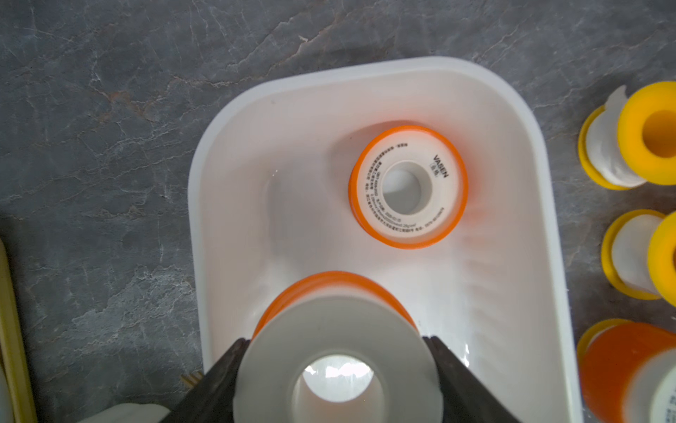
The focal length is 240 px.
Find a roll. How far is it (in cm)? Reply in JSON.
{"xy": [407, 191], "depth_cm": 15.9}
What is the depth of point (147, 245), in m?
0.18
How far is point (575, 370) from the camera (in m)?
0.11
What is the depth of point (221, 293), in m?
0.11
